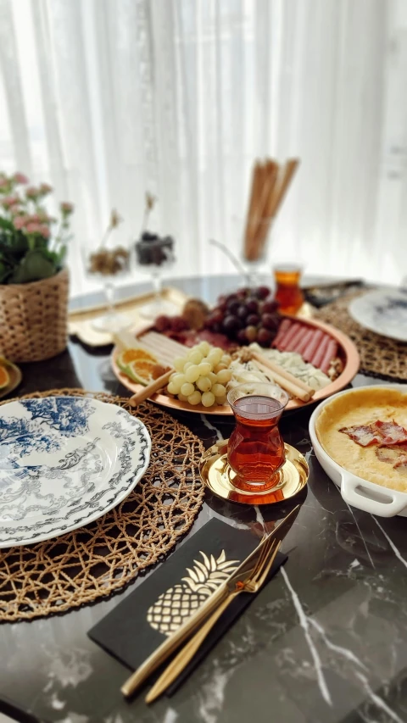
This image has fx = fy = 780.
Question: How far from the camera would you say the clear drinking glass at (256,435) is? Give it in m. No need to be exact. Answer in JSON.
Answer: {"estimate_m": 0.75}

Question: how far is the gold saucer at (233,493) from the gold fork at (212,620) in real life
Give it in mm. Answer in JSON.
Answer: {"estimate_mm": 157}

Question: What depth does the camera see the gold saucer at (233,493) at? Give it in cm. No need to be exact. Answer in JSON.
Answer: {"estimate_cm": 75}

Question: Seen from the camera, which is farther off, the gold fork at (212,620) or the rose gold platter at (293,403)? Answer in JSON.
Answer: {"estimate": "rose gold platter"}

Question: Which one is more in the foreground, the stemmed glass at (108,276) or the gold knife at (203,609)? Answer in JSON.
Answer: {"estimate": "gold knife"}

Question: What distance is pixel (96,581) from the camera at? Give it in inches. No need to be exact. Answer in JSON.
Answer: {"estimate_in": 26}

